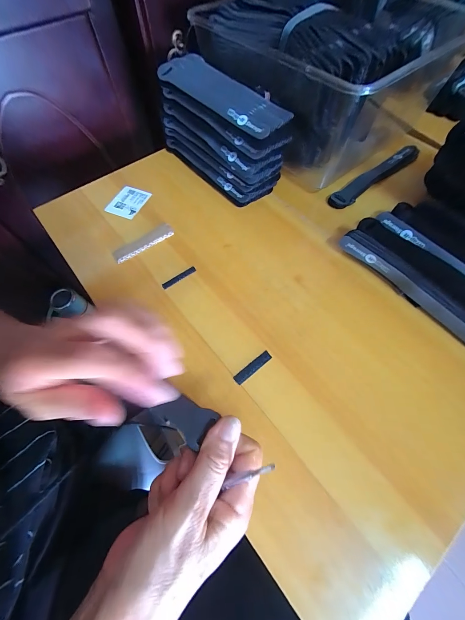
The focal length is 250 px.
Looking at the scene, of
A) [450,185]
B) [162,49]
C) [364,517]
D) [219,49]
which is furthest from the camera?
[162,49]

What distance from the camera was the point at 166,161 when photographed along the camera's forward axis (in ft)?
1.414

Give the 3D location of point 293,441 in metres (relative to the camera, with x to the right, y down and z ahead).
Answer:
(0.058, 0.124, 0.237)

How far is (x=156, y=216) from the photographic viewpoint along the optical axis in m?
0.370

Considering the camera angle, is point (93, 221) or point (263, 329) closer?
point (263, 329)

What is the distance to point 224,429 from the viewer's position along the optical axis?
0.562 ft

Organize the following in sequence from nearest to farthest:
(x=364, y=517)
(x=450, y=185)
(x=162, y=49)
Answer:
1. (x=364, y=517)
2. (x=450, y=185)
3. (x=162, y=49)

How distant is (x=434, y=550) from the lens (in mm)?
199

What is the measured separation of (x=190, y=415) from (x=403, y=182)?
1.573ft

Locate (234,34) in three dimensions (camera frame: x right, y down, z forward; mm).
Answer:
(3, -358, 326)

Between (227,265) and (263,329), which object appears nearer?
(263,329)

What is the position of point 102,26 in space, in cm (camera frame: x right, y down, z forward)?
(-19.2, -41.8, 36.9)

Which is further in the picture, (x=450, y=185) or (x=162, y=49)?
(x=162, y=49)

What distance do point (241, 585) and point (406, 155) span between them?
60.4 cm

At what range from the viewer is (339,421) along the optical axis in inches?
9.72

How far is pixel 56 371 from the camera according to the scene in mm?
132

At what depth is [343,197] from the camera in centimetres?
36.6

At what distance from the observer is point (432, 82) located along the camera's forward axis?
0.513m

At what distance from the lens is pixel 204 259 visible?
331mm

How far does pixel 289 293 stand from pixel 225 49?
13.85 inches

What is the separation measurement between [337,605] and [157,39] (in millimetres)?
716

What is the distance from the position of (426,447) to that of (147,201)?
1.490 ft

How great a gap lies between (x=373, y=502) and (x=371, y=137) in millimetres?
541
